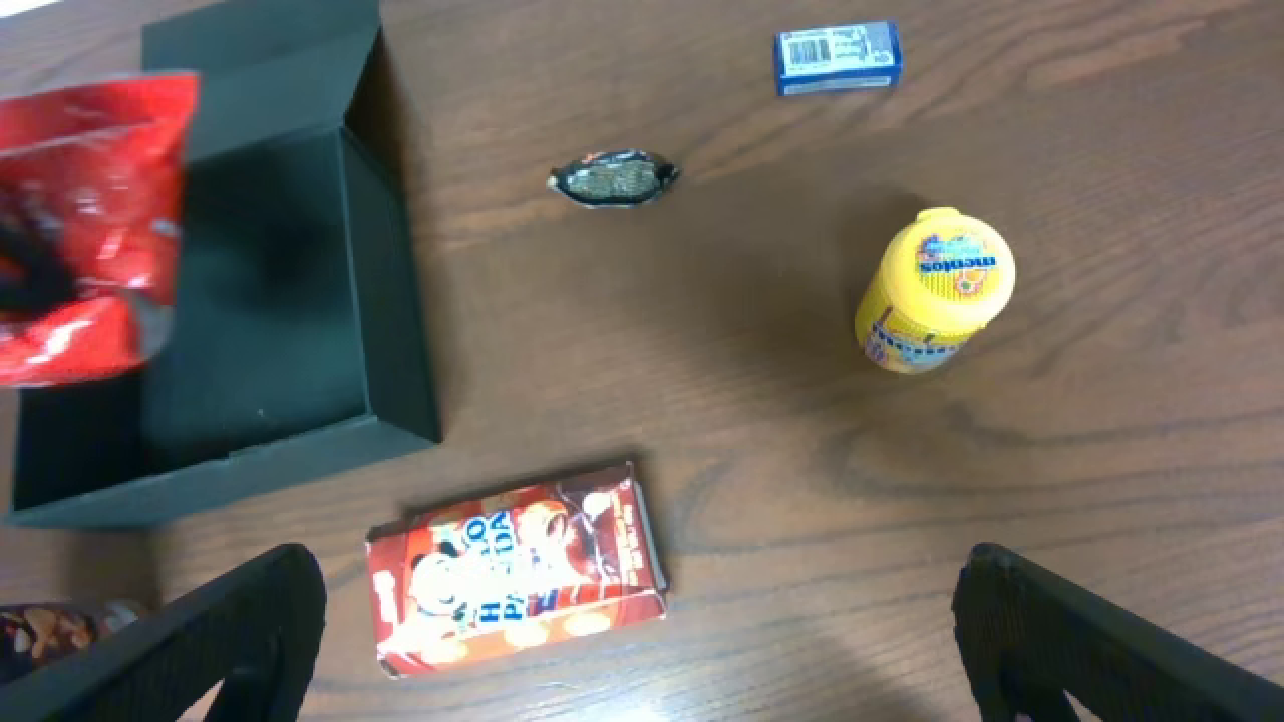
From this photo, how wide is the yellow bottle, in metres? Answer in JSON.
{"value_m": 0.054}
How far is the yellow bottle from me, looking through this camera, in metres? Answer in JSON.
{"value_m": 0.286}
